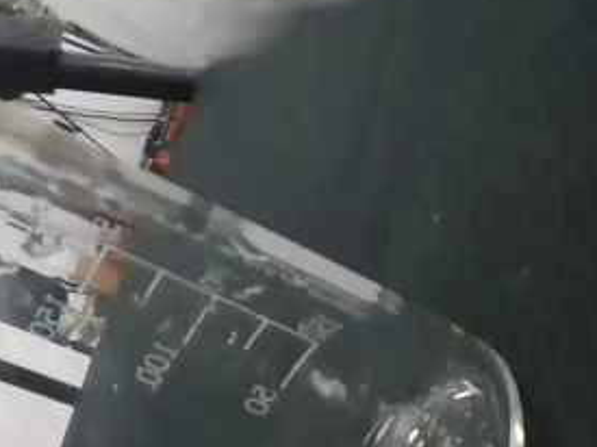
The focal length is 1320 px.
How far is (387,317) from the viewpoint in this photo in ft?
0.561

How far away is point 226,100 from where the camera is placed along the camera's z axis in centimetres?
51.6

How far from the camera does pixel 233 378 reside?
157 millimetres

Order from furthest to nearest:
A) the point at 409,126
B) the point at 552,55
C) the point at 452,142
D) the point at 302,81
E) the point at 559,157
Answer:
the point at 302,81, the point at 409,126, the point at 452,142, the point at 552,55, the point at 559,157

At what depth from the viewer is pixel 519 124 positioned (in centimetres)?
22.0

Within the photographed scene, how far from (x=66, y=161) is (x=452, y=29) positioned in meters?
0.143

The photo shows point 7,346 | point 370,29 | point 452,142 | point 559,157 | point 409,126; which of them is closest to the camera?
point 7,346

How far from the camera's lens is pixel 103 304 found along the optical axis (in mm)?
152

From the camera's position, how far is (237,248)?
0.164m

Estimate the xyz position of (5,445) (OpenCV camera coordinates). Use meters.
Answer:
(-0.031, 0.024, 0.145)

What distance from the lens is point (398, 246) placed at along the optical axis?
24.8 centimetres

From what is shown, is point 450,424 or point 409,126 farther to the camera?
point 409,126

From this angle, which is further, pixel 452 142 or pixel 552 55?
pixel 452 142

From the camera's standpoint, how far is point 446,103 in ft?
0.858

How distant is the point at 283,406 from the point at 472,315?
5.1cm

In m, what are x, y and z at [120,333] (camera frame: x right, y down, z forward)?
(-0.020, 0.013, 0.152)

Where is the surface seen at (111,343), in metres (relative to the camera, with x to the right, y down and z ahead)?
(-0.021, 0.014, 0.152)

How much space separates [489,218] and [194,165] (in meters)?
0.311

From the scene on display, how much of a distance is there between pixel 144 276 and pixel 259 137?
0.885 feet

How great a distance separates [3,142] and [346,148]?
0.567 ft

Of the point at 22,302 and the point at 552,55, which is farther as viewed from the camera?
the point at 552,55

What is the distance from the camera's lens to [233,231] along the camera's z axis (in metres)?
0.166

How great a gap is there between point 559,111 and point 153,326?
83mm
